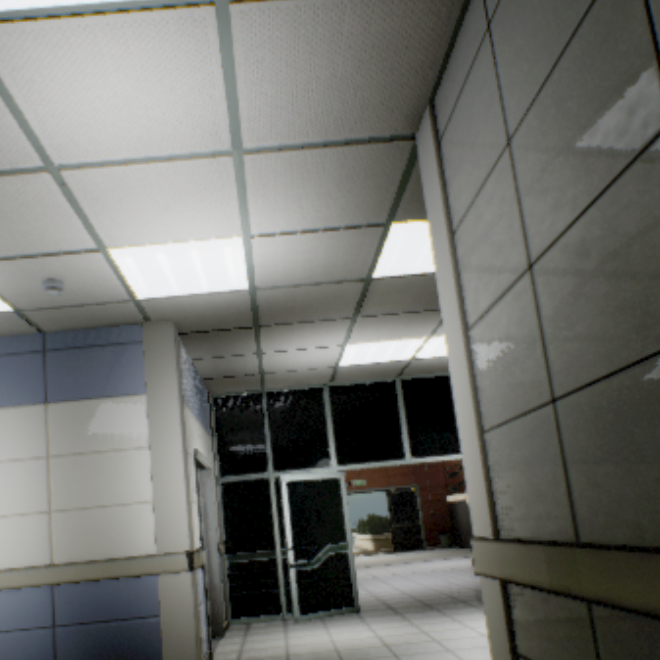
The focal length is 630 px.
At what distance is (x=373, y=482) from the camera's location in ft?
71.1

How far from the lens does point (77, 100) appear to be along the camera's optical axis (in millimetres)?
2972

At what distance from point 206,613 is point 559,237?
533 centimetres

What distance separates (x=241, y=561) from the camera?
8.37 meters

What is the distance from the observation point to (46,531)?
205 inches

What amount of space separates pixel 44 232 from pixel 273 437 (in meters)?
5.50

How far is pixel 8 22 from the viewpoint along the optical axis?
99.1 inches

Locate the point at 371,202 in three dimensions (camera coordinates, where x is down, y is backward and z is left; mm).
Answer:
(-786, -4269, -247)

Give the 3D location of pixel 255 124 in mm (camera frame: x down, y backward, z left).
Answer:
(-1007, -3332, 392)

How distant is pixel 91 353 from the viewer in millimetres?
5741

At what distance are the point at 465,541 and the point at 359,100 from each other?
1931 cm

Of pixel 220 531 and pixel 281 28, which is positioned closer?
pixel 281 28

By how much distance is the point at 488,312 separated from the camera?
2.78 meters

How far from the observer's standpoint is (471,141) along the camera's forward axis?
290 centimetres

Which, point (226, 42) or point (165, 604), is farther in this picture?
point (165, 604)

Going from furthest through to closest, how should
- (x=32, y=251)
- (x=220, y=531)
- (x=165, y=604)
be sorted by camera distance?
(x=220, y=531)
(x=165, y=604)
(x=32, y=251)

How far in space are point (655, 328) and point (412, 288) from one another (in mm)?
4268

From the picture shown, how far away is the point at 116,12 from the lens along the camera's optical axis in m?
2.57

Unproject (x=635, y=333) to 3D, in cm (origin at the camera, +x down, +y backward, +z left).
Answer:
(3, -173, -79)

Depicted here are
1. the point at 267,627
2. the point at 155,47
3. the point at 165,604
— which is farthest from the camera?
the point at 267,627

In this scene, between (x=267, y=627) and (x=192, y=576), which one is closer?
(x=192, y=576)

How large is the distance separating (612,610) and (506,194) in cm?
151

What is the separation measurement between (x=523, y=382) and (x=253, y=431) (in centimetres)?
691
